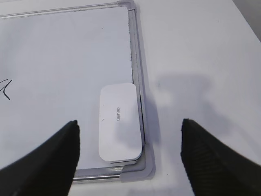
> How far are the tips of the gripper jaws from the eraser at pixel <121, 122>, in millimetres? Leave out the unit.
177
